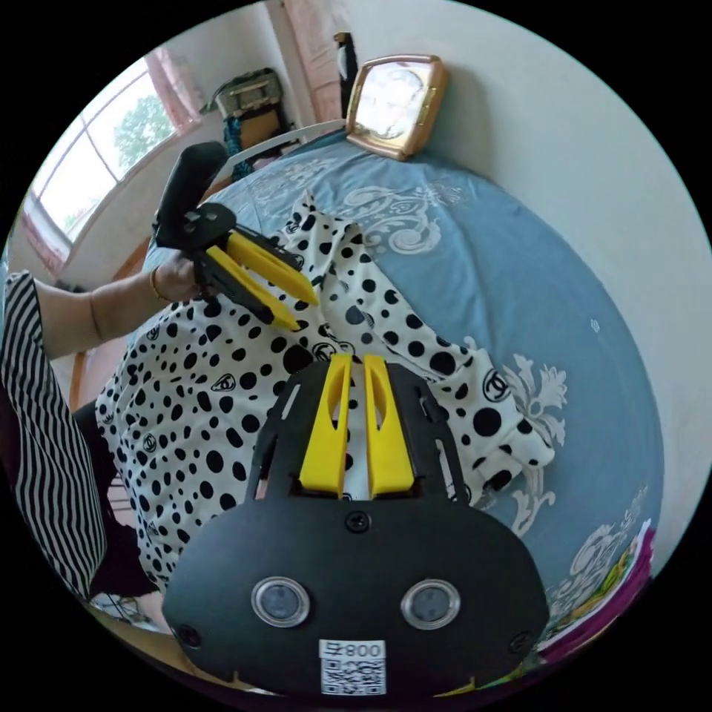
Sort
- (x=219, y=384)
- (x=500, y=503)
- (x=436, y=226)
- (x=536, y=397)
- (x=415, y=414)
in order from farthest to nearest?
(x=436, y=226) > (x=219, y=384) > (x=536, y=397) > (x=500, y=503) > (x=415, y=414)

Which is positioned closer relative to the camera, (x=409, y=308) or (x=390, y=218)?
(x=409, y=308)

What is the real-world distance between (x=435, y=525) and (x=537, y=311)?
295 mm

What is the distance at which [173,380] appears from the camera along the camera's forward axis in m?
0.231

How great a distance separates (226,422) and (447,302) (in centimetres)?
29.4

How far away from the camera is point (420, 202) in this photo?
0.989 ft

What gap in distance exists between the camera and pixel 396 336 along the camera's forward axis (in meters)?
0.223

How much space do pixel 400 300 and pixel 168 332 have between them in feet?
1.208

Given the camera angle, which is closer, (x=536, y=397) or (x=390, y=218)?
(x=536, y=397)

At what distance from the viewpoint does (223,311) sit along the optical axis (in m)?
0.265

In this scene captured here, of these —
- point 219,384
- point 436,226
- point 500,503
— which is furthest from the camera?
point 436,226

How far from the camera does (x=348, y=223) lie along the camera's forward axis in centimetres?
26.2

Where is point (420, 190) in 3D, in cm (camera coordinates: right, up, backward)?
(12.9, 33.3, -31.6)

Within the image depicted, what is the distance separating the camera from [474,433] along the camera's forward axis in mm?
163

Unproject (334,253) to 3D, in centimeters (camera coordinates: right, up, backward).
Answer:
(-2.9, 14.7, -26.3)

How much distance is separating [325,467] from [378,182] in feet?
1.641

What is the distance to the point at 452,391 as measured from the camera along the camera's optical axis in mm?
186

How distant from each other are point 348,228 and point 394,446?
1.035 feet

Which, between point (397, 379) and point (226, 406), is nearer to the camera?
point (397, 379)

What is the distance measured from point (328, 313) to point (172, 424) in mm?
271

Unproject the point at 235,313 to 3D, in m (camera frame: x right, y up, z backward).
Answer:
(-0.170, 0.067, -0.263)

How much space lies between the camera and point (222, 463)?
0.199m

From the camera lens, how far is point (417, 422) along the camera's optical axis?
0.078m
